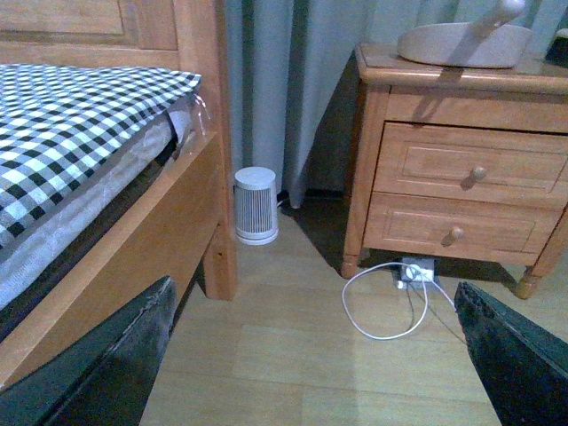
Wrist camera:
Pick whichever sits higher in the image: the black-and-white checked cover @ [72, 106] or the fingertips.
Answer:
the black-and-white checked cover @ [72, 106]
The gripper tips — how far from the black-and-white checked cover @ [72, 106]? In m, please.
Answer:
0.341 m
